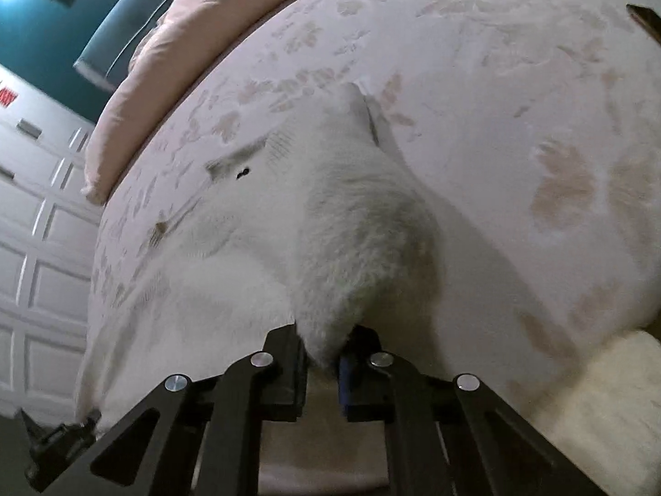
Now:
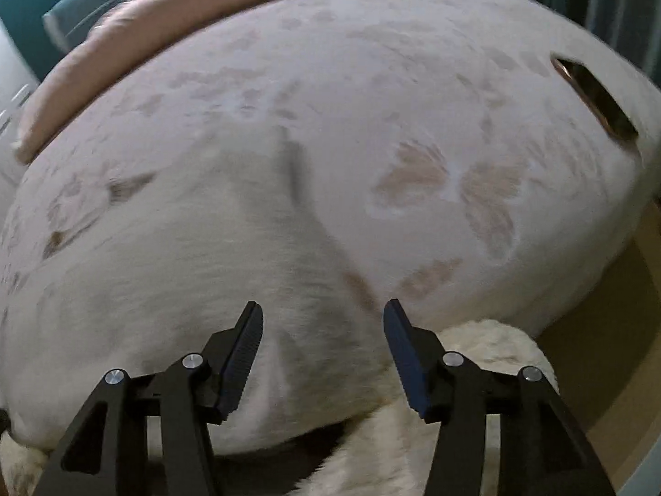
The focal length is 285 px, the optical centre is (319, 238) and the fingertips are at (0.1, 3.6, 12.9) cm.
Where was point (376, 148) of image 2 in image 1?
[520, 156]
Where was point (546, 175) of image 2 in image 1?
out of view
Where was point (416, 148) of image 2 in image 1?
[557, 151]
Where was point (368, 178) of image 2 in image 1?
[524, 197]
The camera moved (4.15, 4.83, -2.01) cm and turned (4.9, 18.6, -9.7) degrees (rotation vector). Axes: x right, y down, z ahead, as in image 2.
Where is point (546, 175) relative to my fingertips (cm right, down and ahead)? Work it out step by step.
In image 1: out of view, so can't triangulate
Depth by eye ≈ 17.1 cm
Right of the camera ≈ 18.2 cm
Down from the camera ≈ -5.1 cm
From the fingertips = (right, down, depth) − fingertips = (18.2, -5.1, 17.1) − (0.1, 3.6, 12.9) = (18.1, -8.7, 4.2) cm
Between the fingers? no
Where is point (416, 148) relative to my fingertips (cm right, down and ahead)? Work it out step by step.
In image 1: (557, 151)
Lens distortion: noticeable, but triangulation still works here
With the camera's turn undone = (557, 151) rotated by (-4.9, -18.6, 9.7) degrees = (435, 216)
Parallax in y = 216 − 148 = 68 px
Pixels from centre = 216 − 238 = -22 px
Depth = (focal length × move down − pixels from centre × move ahead) ÷ parallax = (285 × 4.83 − (-22) × (-2.01)) ÷ 68 = (1376.55 − 44.22) ÷ 68 = 1332.33 ÷ 68 = 19.6 cm
Right of the camera ≈ 7.2 cm
Down from the camera ≈ -6.7 cm
From the fingertips = (right, down, depth) − fingertips = (7.2, -6.7, 19.6) − (0.1, 3.6, 12.9) = (7.1, -10.3, 6.7) cm
Between the fingers? no
